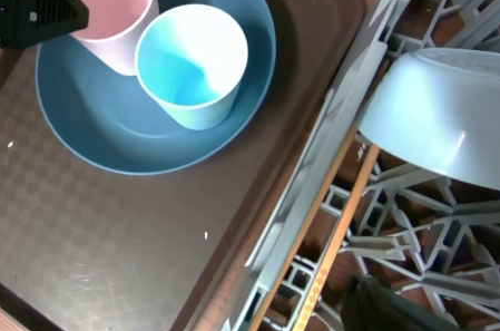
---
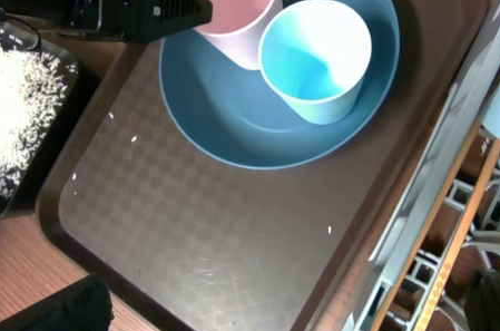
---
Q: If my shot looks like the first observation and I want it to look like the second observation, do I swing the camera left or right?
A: left
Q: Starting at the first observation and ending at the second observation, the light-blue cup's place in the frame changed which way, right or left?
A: right
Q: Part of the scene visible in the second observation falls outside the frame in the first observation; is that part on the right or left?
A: left
